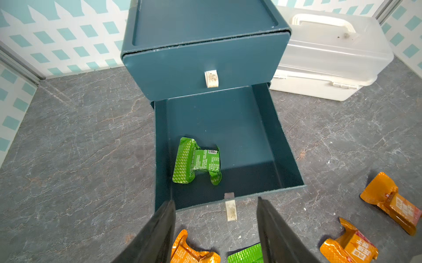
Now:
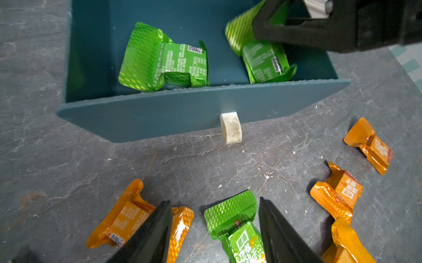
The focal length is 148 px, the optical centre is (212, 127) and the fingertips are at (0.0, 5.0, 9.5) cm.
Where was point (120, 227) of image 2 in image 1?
[175, 262]
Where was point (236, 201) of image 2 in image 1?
[252, 251]
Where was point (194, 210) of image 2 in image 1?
[221, 255]
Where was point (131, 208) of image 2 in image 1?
[181, 250]
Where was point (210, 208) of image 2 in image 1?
[232, 255]
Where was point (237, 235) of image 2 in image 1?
out of view
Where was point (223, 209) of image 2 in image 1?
[241, 256]
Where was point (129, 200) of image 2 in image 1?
[179, 245]
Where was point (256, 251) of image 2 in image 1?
out of view
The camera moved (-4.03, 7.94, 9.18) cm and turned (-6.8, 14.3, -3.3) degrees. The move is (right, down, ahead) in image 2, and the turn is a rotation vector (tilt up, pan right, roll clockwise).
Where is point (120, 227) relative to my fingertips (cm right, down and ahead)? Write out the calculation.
In image 1: (175, 262)
Lens distortion: small, but non-square pixels can throw off triangulation
Estimated depth ~ 14.3 cm
Right of the camera ~ -9.0 cm
Down from the camera ~ 9.1 cm
Offset = (right, down, depth) - fingertips = (-9.0, 9.1, 14.3) - (0.0, 5.0, 9.5) = (-9.0, 4.1, 4.8) cm
Is that point where the fingertips would close? no
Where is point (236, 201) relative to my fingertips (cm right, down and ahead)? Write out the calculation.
In image 1: (252, 251)
Lens distortion: small
Without the rotation = (252, 251) rotated by (6.8, -14.3, 3.3) degrees = (207, 222)
Disparity in x = 207 - 236 = -29 px
Pixels from centre = 207 - 212 = -5 px
Depth = (focal length * move right - pixels from centre * move ahead) / disparity = (148 * (-4.03) - (-5) * 9.18) / (-29) = (-596.44 - (-45.9)) / (-29) = -550.54 / (-29) = 19.0 cm
Right of the camera ~ 3.0 cm
Down from the camera ~ 9.0 cm
Offset = (right, down, depth) - fingertips = (3.0, 9.0, 19.0) - (0.0, 5.0, 9.5) = (3.0, 4.0, 9.5) cm
Is that point where the fingertips would close? no
